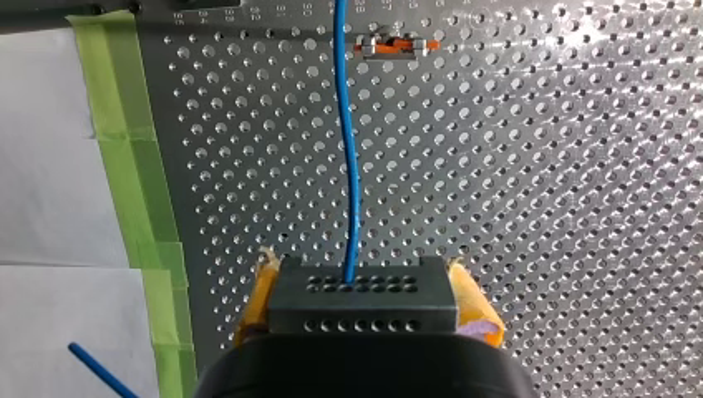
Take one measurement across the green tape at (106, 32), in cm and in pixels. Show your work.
True size ≈ 4.8 cm
Edges: (116, 209), (168, 197)
Size in the image = √((168 - 116)² + (209 - 197)²) = 53 px
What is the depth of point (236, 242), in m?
0.448
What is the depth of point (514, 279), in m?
0.453
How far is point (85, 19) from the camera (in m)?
0.386
